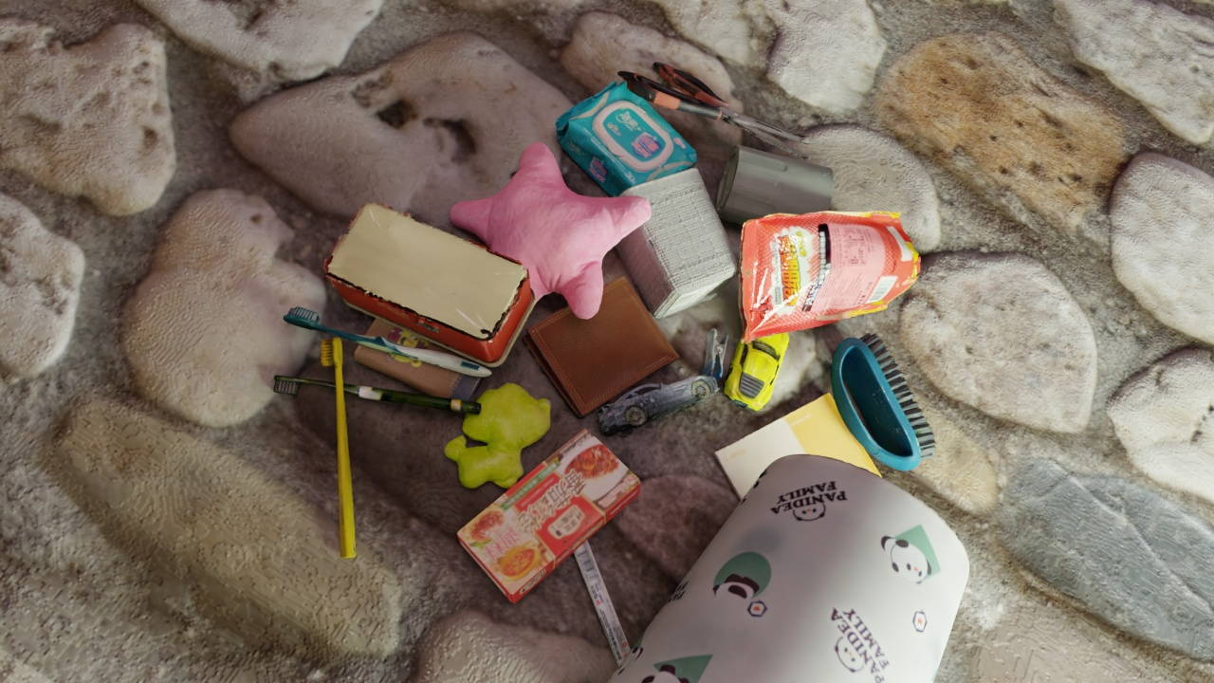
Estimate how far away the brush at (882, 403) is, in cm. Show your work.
Opposite edges: (843, 339), (911, 470)
Physical span across the view ≈ 14.7 cm
Apparent span = √((911 − 843)² + (470 − 339)²) = 148 px
Focal length ≈ 870 px
Depth = focal length × physical span / apparent span = 870 × 14.7 / 148 = 86.4 cm
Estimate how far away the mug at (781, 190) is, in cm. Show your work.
Opposite edges: (718, 186), (833, 186)
Physical span across the view ≈ 12.1 cm
Apparent span = 833 − 718 = 115 px
Depth = focal length × physical span / apparent span = 870 × 12.1 / 115 = 91.5 cm
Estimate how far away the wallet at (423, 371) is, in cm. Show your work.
Opposite edges: (365, 332), (479, 384)
Physical span across the view ≈ 11.6 cm
Apparent span = √((479 − 365)² + (384 − 332)²) = 125 px
Depth = focal length × physical span / apparent span = 870 × 11.6 / 125 = 80.7 cm
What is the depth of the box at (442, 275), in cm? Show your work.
Opposite edges: (337, 241), (525, 324)
Physical span across the view ≈ 18.0 cm
Apparent span = √((525 − 337)² + (324 − 241)²) = 206 px
Depth = focal length × physical span / apparent span = 870 × 18.0 / 206 = 76.0 cm
